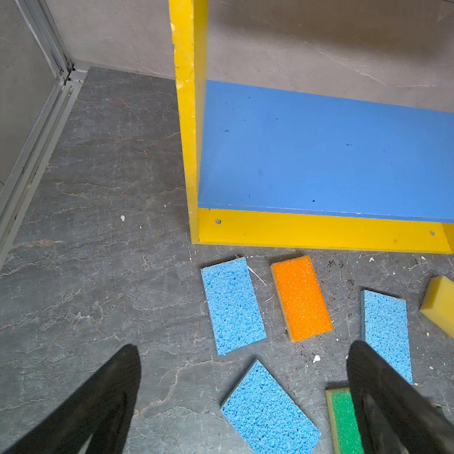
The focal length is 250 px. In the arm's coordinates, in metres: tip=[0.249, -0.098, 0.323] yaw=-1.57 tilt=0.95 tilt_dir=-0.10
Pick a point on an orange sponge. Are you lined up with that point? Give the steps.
Orange sponge: pixel (295, 276)
Spot straight below the gripper: (210, 357)
Offset right in the image ≈ 0.131 m
Offset up in the image ≈ 0.110 m
Image right, in the arm's axes = (cos(yaw), sin(yaw)) = (cos(-1.57), sin(-1.57)) = (0.001, -1.000)
Image up, in the arm's axes = (-sin(yaw), cos(yaw)) = (1.000, 0.001)
Move = offset right × image right + offset up × image up = 0.131 × (0.001, -1.000) + 0.110 × (1.000, 0.001) = (0.110, -0.131) m
New position = tip + move = (0.249, -0.098) + (0.110, -0.131) = (0.359, -0.229) m
Distance to move = √(0.110² + (-0.131)²) = 0.171 m
Lined up (within 0.02 m)? 0.171 ≥ 0.02, so no
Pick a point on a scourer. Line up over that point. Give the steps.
Scourer: pixel (342, 420)
Spot straight below the gripper: (210, 357)
Offset right in the image ≈ 0.183 m
Offset up in the image ≈ -0.071 m
Image right, in the arm's axes = (cos(yaw), sin(yaw)) = (cos(-1.57), sin(-1.57)) = (0.001, -1.000)
Image up, in the arm's axes = (-sin(yaw), cos(yaw)) = (1.000, 0.001)
Move = offset right × image right + offset up × image up = 0.183 × (0.001, -1.000) + (-0.071) × (1.000, 0.001) = (-0.071, -0.183) m
New position = tip + move = (0.249, -0.098) + (-0.071, -0.183) = (0.178, -0.281) m
Distance to move = √((-0.071)² + (-0.183)²) = 0.196 m
Lined up already (within 0.02 m)? 0.196 ≥ 0.02, so no
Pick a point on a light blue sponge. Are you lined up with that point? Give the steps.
Light blue sponge: pixel (383, 309)
Spot straight below the gripper: (210, 357)
Offset right in the image ≈ 0.283 m
Offset up in the image ≈ 0.066 m
Image right, in the arm's axes = (cos(yaw), sin(yaw)) = (cos(-1.57), sin(-1.57)) = (0.001, -1.000)
Image up, in the arm's axes = (-sin(yaw), cos(yaw)) = (1.000, 0.001)
Move = offset right × image right + offset up × image up = 0.283 × (0.001, -1.000) + 0.066 × (1.000, 0.001) = (0.066, -0.283) m
New position = tip + move = (0.249, -0.098) + (0.066, -0.283) = (0.315, -0.381) m
Distance to move = √(0.066² + (-0.283)²) = 0.291 m
Lined up (within 0.02 m)? 0.291 ≥ 0.02, so no
